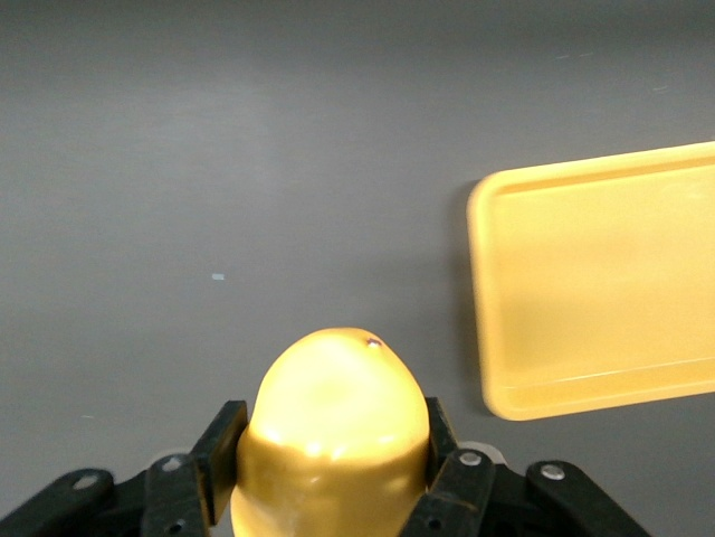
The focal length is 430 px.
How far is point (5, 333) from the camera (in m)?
0.45
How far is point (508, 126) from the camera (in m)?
0.43
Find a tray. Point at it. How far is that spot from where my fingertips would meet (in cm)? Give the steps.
Where the fingertips would meet: at (333, 437), depth: about 16.4 cm
Tray: at (594, 251), depth: about 44.7 cm
Ahead = object depth - fingertip depth = 44.7 - 16.4 = 28.3 cm
Right of the fingertips: about 25.3 cm
Down from the fingertips: about -8.5 cm
Straight-line distance = sqrt(ahead^2 + right^2 + down^2) = sqrt(28.3^2 + 25.3^2 + (-8.5)^2) = 38.9 cm
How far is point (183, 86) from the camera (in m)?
0.41
